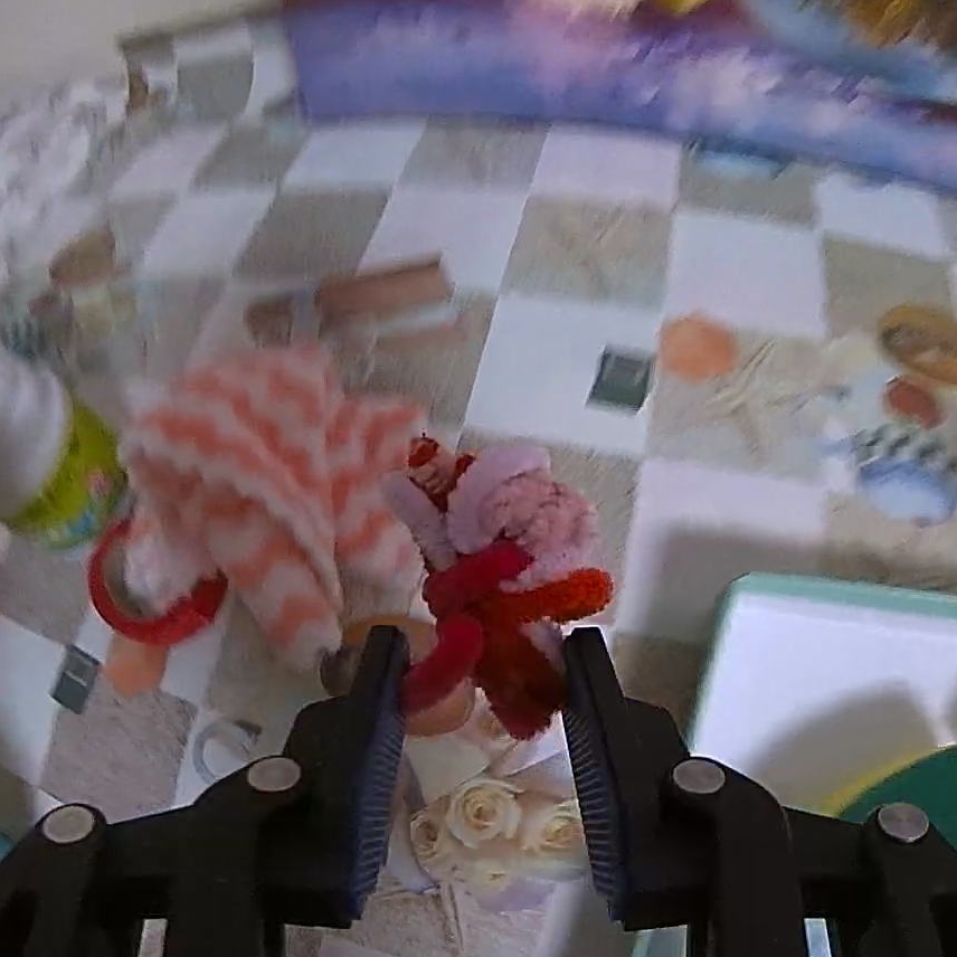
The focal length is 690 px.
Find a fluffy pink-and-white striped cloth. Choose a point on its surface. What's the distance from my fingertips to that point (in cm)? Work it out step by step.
Where the fingertips would meet: at (481, 653), depth: about 12.9 cm
Fluffy pink-and-white striped cloth: at (255, 461), depth: about 18.9 cm
Ahead = object depth - fingertip depth = 18.9 - 12.9 = 6.0 cm
Right of the fingertips: about -6.4 cm
Down from the fingertips: about -3.7 cm
Distance = sqrt(ahead^2 + right^2 + down^2) = sqrt(6.0^2 + (-6.4)^2 + (-3.7)^2) = 9.5 cm
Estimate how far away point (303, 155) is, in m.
0.343
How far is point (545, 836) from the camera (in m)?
0.190
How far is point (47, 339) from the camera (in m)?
0.319
